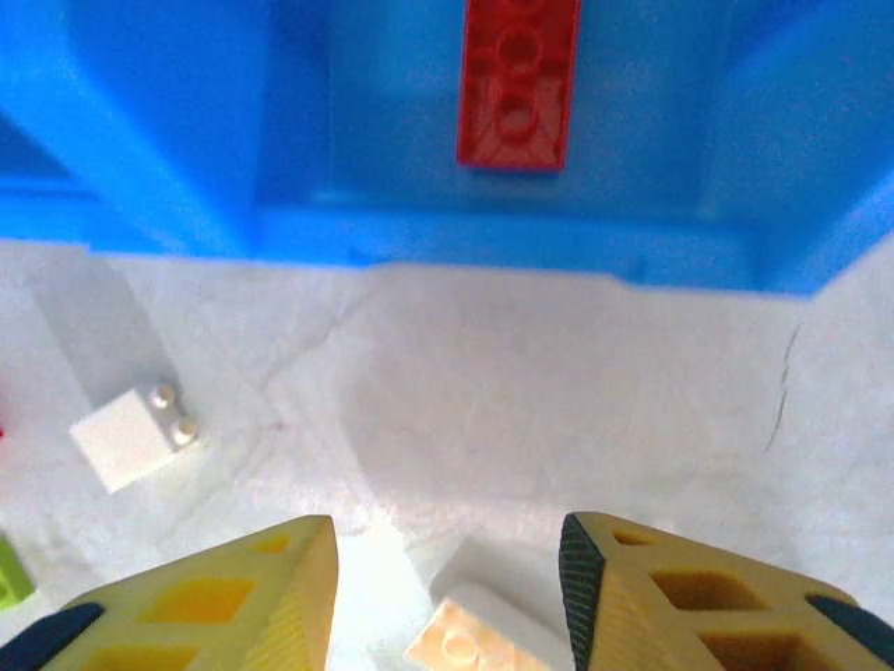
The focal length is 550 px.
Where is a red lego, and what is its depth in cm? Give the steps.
Position in the image: (520, 41)
Edge pixels: (463, 79), (571, 87)
Size in pixels = √((571 - 463)² + (87 - 79)²) = 108 px
True size ≈ 3.2 cm
Depth = focal length × true size / size in pixels = 550 × 3.2 / 108 = 16.3 cm
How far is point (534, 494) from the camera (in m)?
0.210
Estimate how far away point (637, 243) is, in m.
0.133
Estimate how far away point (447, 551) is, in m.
0.222
